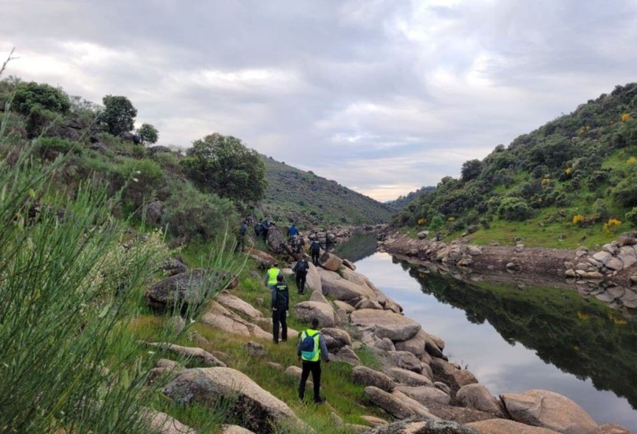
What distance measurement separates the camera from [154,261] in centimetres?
334

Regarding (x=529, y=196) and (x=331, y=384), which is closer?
(x=331, y=384)

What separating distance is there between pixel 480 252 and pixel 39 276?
186 feet

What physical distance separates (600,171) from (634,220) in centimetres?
1445

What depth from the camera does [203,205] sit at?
21938 mm

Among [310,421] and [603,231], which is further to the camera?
[603,231]

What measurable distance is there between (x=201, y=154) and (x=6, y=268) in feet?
104

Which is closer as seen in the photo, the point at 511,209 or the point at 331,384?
the point at 331,384

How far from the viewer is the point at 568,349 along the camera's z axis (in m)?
22.3

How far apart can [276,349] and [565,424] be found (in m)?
9.05

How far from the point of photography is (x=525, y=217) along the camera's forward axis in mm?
58406

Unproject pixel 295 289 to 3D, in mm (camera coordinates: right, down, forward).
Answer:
(-1275, 3985, 22219)

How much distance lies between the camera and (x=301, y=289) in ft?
69.8

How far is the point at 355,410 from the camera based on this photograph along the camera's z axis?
1035cm

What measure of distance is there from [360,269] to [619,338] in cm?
3169

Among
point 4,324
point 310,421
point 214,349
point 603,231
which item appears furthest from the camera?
point 603,231

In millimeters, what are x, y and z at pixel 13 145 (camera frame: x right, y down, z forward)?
(-1878, -438, 2504)

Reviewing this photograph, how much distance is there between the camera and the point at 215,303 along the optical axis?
557 inches

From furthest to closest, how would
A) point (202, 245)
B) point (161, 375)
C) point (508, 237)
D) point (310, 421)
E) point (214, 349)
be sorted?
point (508, 237), point (202, 245), point (214, 349), point (310, 421), point (161, 375)

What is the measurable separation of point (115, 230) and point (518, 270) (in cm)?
5157

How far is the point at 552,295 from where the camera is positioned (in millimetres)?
34938

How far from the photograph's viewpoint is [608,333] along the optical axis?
24234mm

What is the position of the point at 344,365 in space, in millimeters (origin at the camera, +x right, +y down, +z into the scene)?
(822, 4773, 13016)
